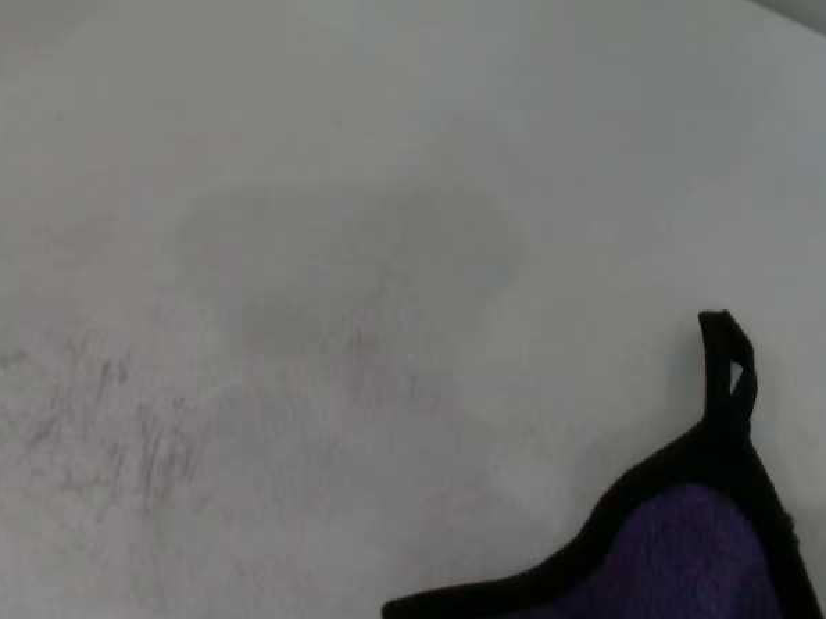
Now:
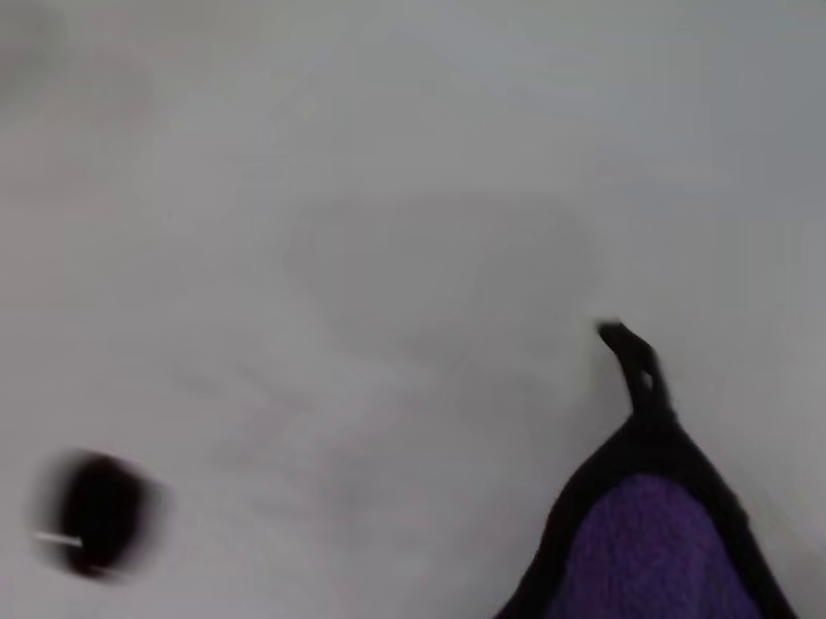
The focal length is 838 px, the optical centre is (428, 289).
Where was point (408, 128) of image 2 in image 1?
[226, 82]
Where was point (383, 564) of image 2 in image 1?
[193, 536]
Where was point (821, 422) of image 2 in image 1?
[633, 368]
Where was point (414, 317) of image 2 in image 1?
[229, 278]
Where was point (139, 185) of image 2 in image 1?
out of view
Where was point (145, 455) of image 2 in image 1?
out of view
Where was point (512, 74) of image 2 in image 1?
[337, 27]
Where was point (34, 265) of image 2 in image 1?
out of view
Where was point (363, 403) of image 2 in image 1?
[172, 369]
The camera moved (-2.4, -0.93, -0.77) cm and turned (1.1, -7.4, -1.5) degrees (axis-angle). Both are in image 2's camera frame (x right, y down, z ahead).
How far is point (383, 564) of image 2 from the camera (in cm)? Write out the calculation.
Match in image 1: (193, 536)
Lens distortion: small
With the camera's turn undone = (193, 536) rotated by (-1.1, 7.4, 1.5) degrees = (299, 542)
Parallax in x = 299 - 383 = -84 px
Pixels from centre = 299 - 428 = -129 px
Depth = (focal length * move right - pixels from centre * move ahead) / parallax = (838 * (-2.4) - (-129) * (-0.77)) / (-84) = (-2011.2 - 99.33) / (-84) = -2110.53 / (-84) = 25.1 cm
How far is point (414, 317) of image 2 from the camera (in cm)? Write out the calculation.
Match in image 1: (229, 278)
Lens distortion: small
With the camera's turn undone = (229, 278) rotated by (-1.1, 7.4, 1.5) degrees = (341, 290)
Parallax in x = 341 - 414 = -73 px
Pixels from centre = 341 - 428 = -87 px
Depth = (focal length * move right - pixels from centre * move ahead) / parallax = (838 * (-2.4) - (-87) * (-0.77)) / (-73) = (-2011.2 - 66.99) / (-73) = -2078.19 / (-73) = 28.5 cm
